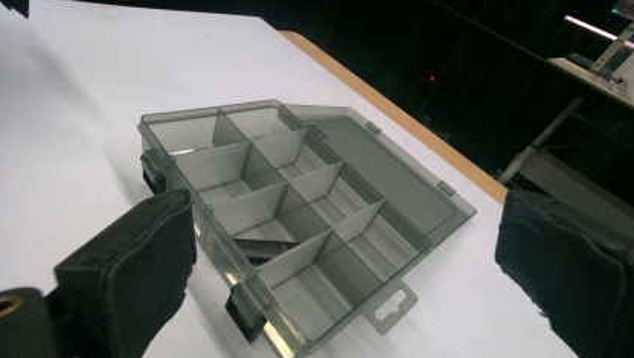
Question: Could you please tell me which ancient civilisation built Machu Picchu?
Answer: The Inca

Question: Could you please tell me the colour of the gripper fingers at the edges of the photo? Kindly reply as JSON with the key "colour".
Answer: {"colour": "black"}

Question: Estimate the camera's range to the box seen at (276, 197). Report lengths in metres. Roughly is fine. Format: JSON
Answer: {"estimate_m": 0.24}

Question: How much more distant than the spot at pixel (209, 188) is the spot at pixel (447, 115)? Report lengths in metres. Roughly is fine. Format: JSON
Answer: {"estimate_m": 1.77}

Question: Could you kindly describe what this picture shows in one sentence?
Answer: A translucent grey plastic organiser with several compartments sits with its lid open on a white surface, between two black gripper fingers.

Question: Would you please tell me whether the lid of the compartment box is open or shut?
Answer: It is open.

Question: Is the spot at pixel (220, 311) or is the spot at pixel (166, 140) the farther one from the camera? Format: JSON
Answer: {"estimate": "spot at pixel (166, 140)"}

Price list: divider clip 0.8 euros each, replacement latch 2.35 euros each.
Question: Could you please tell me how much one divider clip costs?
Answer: 0.8 euros

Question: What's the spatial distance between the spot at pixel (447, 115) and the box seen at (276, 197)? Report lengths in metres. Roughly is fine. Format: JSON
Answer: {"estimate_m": 2.02}

